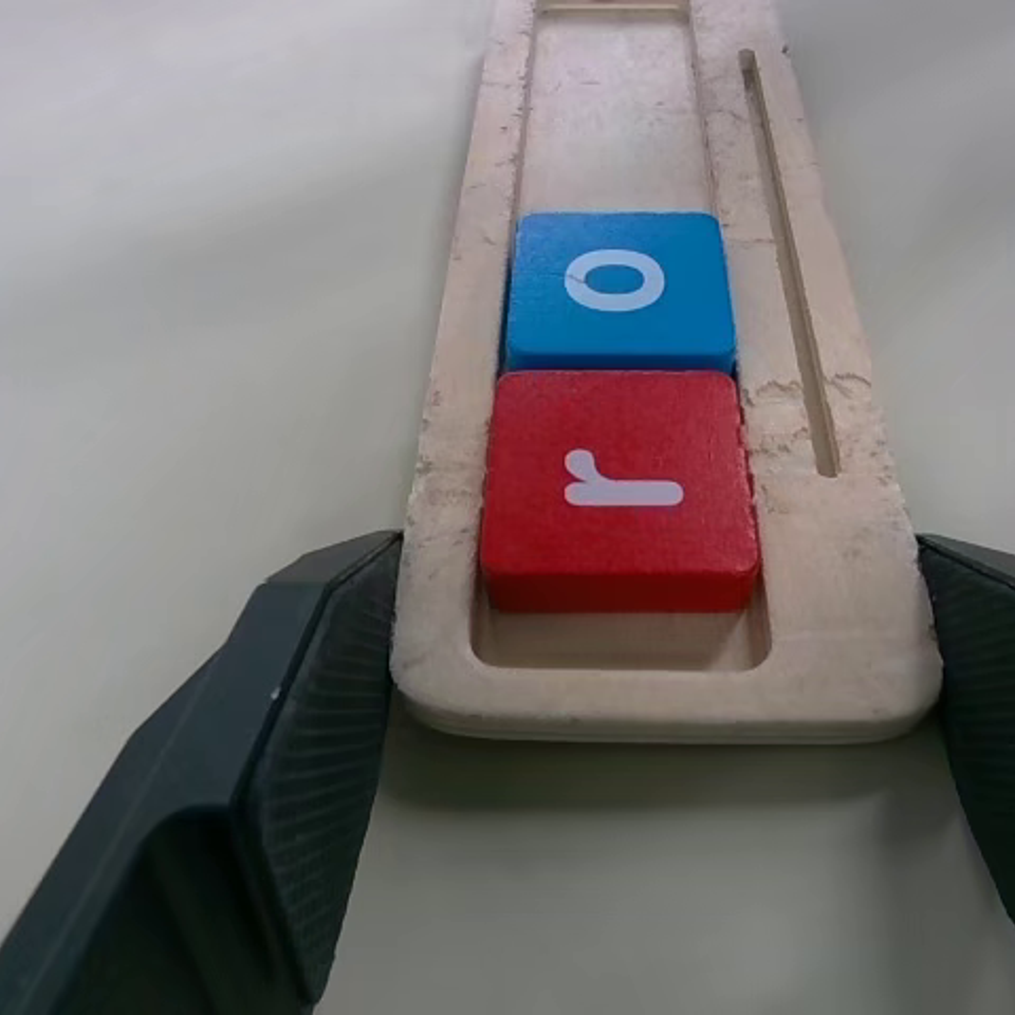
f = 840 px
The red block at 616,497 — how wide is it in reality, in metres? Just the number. 0.032
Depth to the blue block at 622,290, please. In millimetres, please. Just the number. 124
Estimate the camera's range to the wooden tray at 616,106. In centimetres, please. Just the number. 17.0
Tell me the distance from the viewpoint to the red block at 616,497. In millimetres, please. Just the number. 102
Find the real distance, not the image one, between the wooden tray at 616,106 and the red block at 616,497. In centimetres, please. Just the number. 10.6
